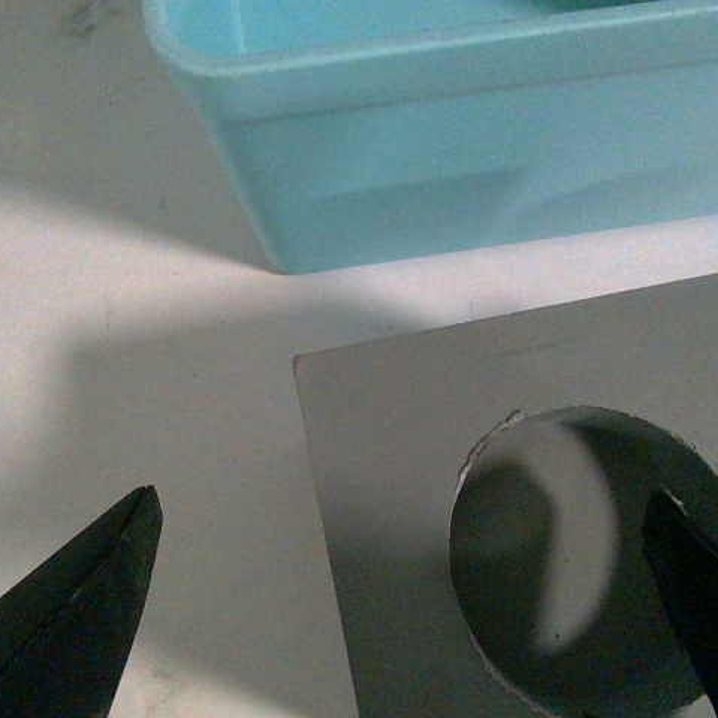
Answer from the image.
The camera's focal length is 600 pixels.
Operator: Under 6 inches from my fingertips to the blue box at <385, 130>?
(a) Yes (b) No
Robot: (a) Yes
